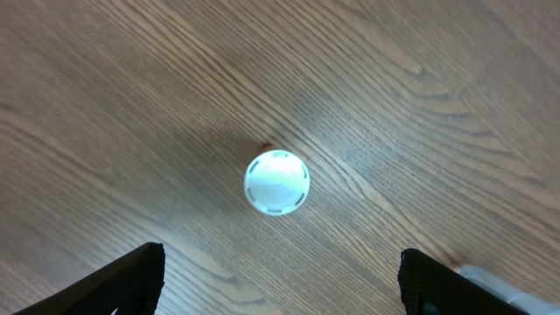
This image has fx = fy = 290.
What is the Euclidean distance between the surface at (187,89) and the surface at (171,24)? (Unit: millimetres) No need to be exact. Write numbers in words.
sixty-two millimetres
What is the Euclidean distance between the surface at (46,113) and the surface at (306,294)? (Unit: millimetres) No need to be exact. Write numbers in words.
three hundred eleven millimetres
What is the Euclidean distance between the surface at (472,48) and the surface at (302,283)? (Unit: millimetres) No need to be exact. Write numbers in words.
two hundred ninety-five millimetres
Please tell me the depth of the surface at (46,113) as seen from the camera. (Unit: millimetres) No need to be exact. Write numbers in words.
two hundred sixty-six millimetres
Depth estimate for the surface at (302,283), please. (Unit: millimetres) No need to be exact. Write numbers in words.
two hundred ninety-four millimetres
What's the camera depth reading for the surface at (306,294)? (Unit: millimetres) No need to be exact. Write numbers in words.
two hundred ninety-six millimetres
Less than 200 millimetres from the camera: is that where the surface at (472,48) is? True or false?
false
